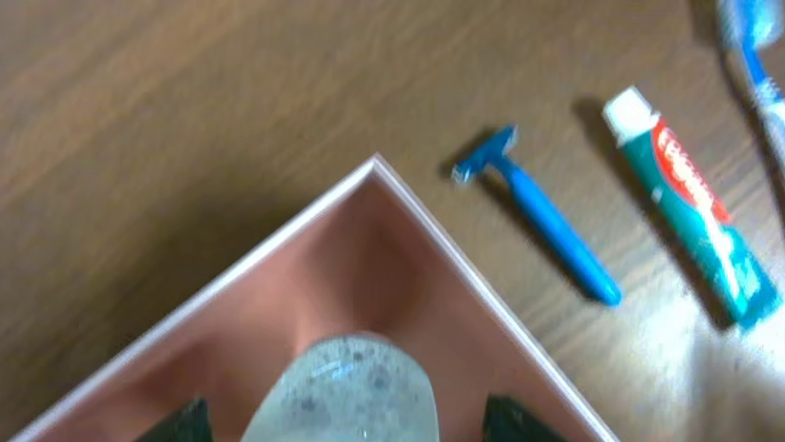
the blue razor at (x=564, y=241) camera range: 0.250 meters
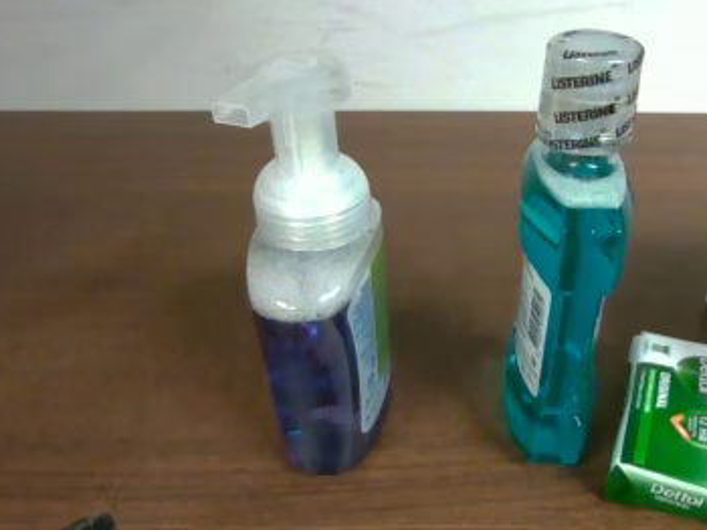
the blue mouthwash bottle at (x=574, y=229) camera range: 0.226 meters
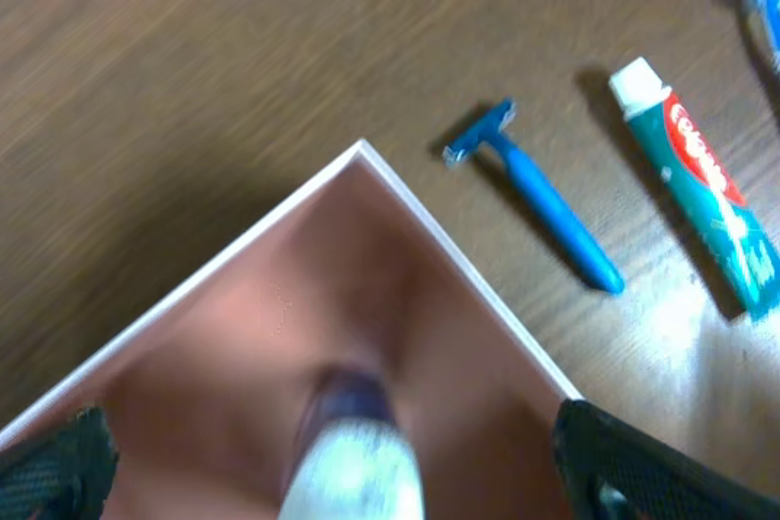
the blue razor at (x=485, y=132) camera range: 0.241 meters
